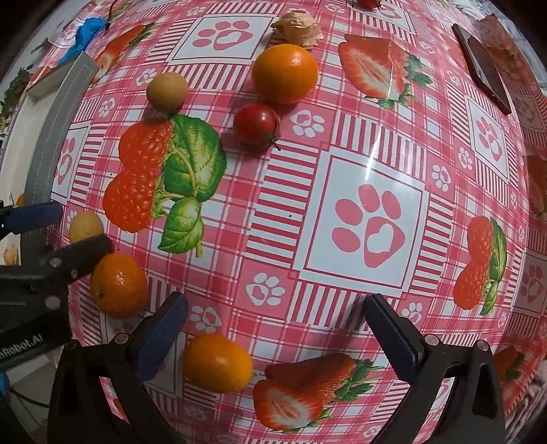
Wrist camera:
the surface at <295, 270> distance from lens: 0.11 m
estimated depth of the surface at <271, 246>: 0.11 m
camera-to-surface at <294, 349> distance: 0.11 m
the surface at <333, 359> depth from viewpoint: 0.11 m
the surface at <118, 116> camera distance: 0.11 m
